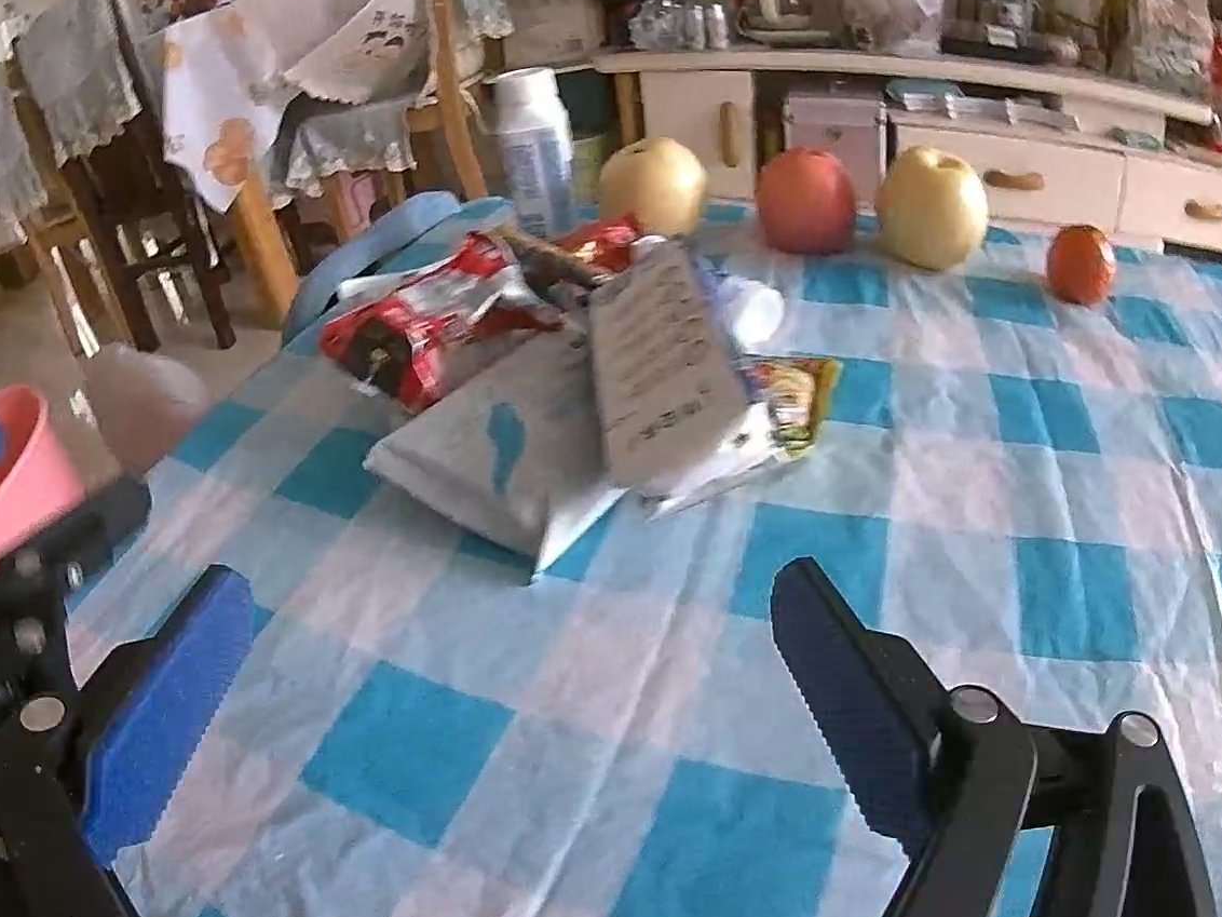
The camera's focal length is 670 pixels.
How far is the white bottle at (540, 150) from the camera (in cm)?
47.5
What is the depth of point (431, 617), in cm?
23.7
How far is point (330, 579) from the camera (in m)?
0.261
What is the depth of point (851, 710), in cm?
7.6
